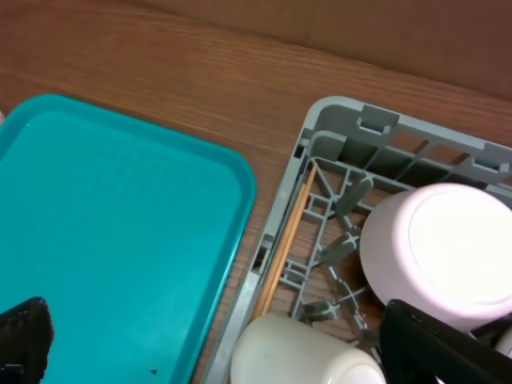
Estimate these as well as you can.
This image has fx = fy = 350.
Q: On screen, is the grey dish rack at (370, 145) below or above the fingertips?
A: above
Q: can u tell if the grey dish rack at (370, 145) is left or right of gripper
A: right
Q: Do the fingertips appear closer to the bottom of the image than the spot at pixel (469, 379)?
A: no
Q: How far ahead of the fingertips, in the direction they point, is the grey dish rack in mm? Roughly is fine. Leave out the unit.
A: 235
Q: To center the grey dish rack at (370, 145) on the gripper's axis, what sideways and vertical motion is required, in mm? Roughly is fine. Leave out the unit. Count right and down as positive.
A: (142, 23)
